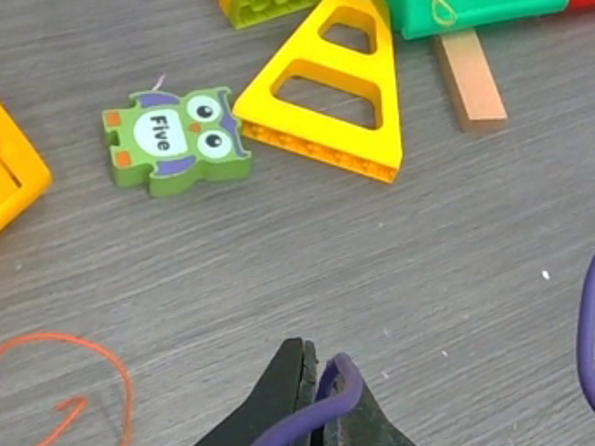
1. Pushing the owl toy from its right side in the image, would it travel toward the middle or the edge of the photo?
the edge
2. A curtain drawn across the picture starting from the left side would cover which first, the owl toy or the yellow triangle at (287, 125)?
the owl toy
